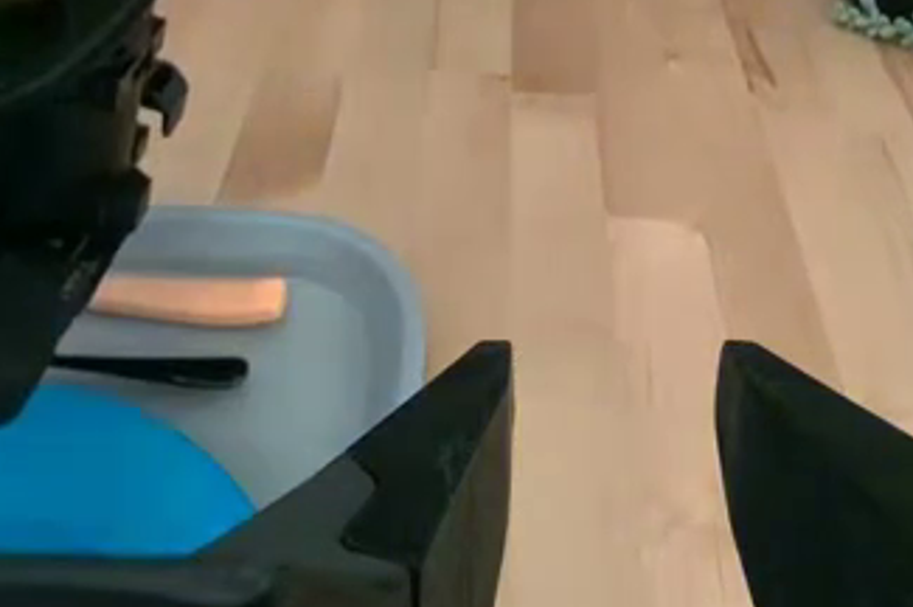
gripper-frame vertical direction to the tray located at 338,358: down
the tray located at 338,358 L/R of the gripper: left
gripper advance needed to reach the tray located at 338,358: 24 cm
